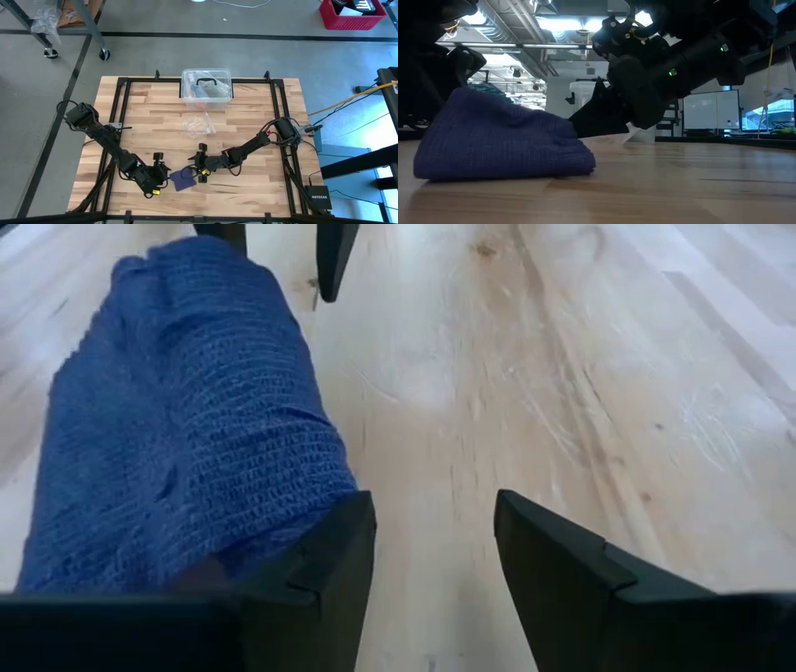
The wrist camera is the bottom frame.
Width of the bandage located at (186, 436) please. -> Maybe 79 mm.
What depth would a depth sensor at the camera report for the bandage located at (186, 436)? -> Somewhere near 98 mm.
